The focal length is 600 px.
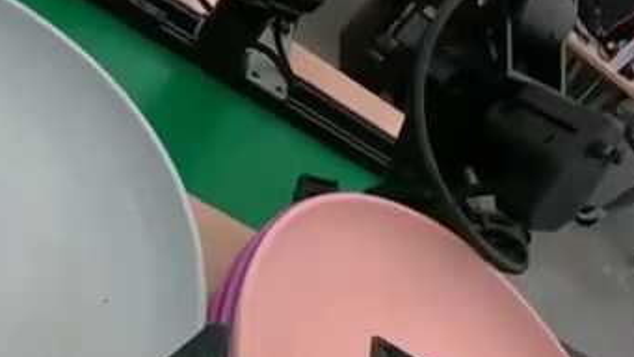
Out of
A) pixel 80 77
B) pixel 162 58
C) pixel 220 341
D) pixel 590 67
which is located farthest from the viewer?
pixel 590 67

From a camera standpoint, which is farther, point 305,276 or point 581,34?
point 581,34

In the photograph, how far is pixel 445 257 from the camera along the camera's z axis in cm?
27.6

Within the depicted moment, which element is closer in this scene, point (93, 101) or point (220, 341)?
point (220, 341)

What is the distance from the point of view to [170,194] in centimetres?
20.4

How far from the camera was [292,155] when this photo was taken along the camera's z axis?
0.626 meters

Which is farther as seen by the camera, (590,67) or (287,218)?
(590,67)

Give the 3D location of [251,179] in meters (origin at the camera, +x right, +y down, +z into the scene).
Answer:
(-0.062, 0.001, 0.559)

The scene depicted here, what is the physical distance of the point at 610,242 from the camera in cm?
366.0

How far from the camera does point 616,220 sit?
3.936m

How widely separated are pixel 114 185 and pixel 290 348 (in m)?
0.085

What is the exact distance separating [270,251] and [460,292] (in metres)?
0.113

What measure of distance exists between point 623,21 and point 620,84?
61.5 cm

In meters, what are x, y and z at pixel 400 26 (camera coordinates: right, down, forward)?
(0.370, -0.693, 2.963)

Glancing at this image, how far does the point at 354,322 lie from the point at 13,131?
5.87 inches

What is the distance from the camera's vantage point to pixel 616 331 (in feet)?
9.682

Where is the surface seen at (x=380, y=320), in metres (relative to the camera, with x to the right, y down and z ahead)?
(0.026, 0.061, 0.257)

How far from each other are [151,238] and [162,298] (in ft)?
0.073

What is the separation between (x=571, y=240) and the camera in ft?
10.939

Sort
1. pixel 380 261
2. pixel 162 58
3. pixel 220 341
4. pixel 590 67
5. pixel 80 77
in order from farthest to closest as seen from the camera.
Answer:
pixel 590 67 > pixel 162 58 > pixel 380 261 > pixel 80 77 > pixel 220 341

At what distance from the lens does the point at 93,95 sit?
209 millimetres

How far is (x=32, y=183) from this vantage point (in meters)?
0.200

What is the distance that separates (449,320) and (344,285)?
6.0 centimetres
